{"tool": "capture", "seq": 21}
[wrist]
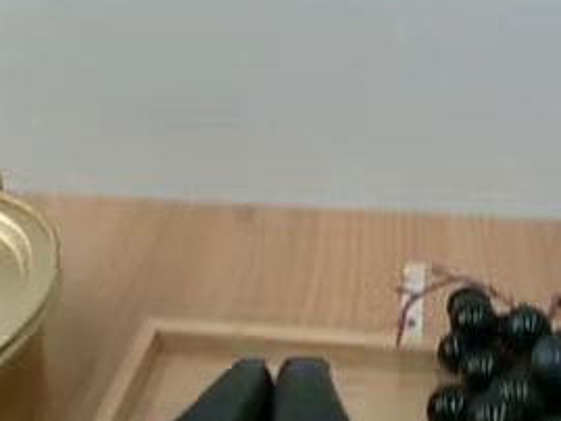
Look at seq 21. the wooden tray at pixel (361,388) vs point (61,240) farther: Point (61,240).
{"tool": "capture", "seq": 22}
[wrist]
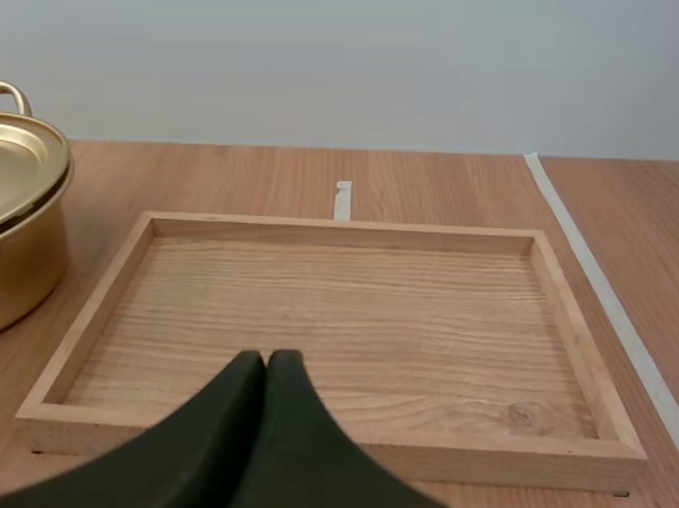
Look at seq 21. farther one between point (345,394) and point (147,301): Point (147,301).
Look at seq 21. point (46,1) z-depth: 487 mm.
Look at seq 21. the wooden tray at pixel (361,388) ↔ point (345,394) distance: 9 mm.
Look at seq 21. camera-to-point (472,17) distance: 444 mm.
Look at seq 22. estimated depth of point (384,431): 226 mm.
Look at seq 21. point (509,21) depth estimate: 441 mm.
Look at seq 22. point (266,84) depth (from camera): 445 mm.
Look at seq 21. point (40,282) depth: 356 mm.
